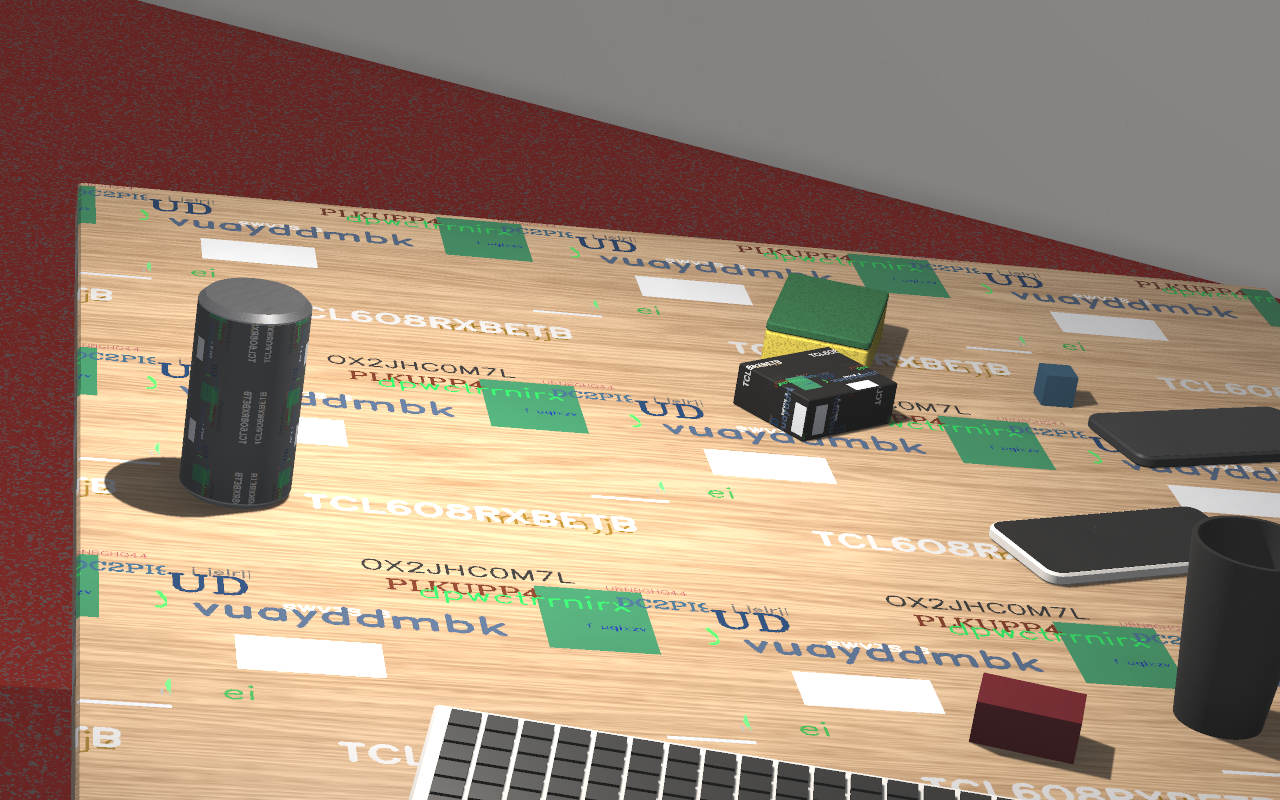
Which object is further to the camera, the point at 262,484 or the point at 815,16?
the point at 815,16

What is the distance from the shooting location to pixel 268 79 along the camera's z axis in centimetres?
563.8

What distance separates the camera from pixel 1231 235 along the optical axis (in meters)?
5.354

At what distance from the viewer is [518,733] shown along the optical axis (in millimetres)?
1828

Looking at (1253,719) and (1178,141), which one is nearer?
(1253,719)

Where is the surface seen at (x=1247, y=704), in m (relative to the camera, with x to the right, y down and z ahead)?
(0.336, 0.168, 1.965)

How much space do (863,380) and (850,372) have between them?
0.55 inches

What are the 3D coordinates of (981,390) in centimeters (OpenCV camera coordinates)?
(23.3, -0.6, 242.5)

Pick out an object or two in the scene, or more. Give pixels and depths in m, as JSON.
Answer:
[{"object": "can", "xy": [245, 392], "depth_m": 2.036}, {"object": "phone", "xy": [1101, 544], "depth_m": 2.184}]

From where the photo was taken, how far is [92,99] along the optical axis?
5.417 metres

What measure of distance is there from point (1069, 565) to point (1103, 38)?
3.283 meters

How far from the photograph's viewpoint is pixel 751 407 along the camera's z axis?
7.616 ft

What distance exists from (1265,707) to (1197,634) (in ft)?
0.197

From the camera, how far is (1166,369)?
99.08 inches

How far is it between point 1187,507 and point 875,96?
3284 mm

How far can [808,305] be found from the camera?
2428mm

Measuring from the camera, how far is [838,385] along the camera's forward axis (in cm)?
231.1

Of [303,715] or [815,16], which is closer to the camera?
[303,715]
